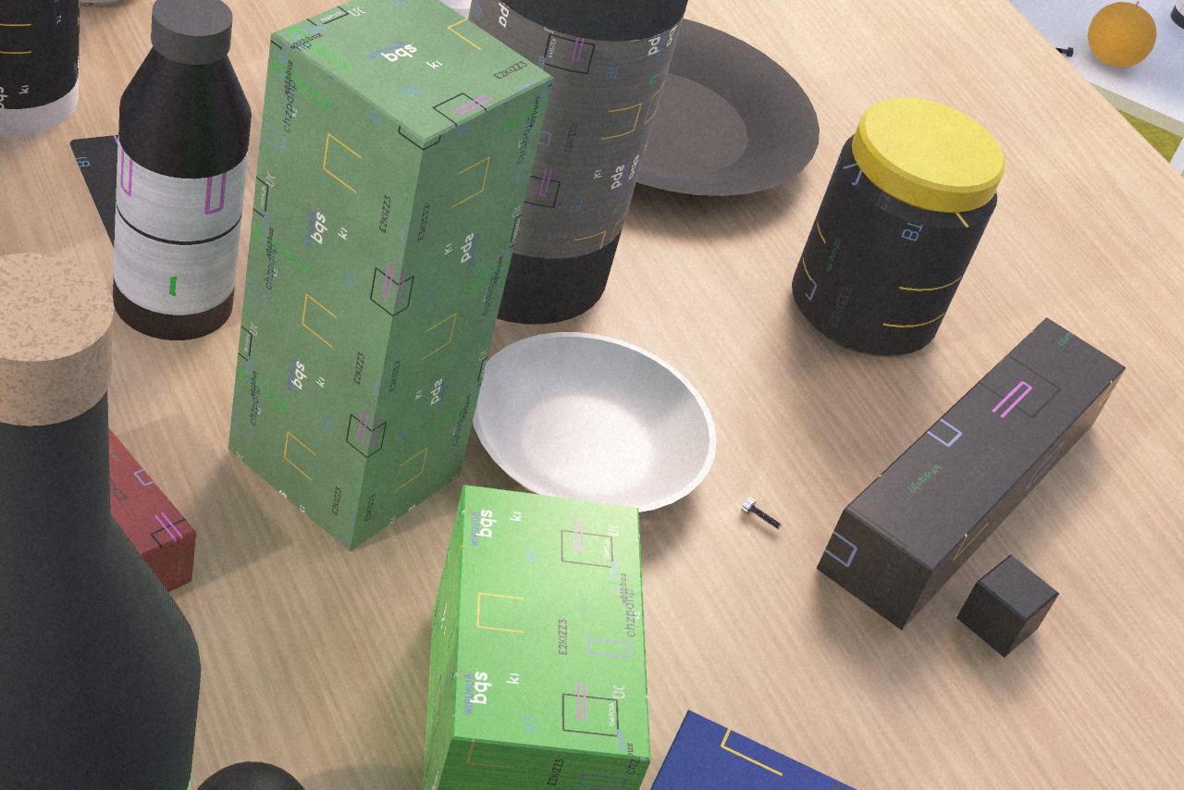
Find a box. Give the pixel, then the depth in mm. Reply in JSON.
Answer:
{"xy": [538, 648], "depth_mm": 592}

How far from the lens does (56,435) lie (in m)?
0.342

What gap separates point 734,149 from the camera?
0.945 metres

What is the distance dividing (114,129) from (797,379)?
346 mm

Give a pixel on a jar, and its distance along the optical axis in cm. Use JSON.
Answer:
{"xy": [898, 226], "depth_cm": 79.5}

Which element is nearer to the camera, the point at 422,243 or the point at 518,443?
the point at 422,243

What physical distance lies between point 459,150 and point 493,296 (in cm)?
9.4

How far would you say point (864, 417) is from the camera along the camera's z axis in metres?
0.821

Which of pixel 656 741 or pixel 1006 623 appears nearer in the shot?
pixel 656 741

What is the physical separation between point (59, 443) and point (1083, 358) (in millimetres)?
581

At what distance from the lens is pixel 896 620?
0.730 m

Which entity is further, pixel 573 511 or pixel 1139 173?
pixel 1139 173

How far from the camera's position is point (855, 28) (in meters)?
1.068

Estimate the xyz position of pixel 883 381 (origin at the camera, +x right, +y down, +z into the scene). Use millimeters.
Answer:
(138, -6, 842)

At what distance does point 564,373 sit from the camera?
787 mm

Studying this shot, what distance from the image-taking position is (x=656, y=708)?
2.224 feet

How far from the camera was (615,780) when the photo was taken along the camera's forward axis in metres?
0.578

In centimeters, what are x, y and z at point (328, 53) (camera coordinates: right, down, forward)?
(-8.6, -11.2, 58.5)

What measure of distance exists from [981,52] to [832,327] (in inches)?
12.55
